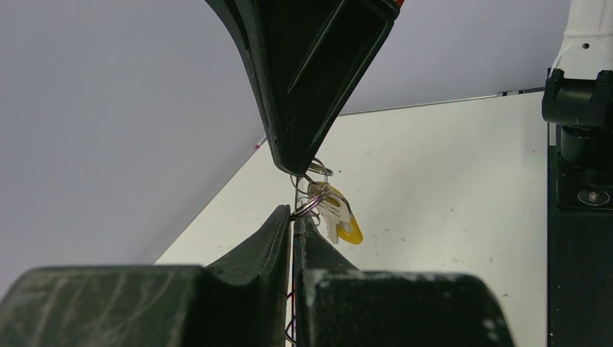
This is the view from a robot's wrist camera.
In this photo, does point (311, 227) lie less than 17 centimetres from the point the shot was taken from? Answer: Yep.
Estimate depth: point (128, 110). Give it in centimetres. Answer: 69.0 centimetres.
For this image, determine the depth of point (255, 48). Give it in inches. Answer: 5.2 inches.
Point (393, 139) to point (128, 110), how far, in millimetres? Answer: 595 millimetres.
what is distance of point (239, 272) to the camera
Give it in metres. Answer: 0.072 metres.
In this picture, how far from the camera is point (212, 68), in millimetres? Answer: 866 millimetres.
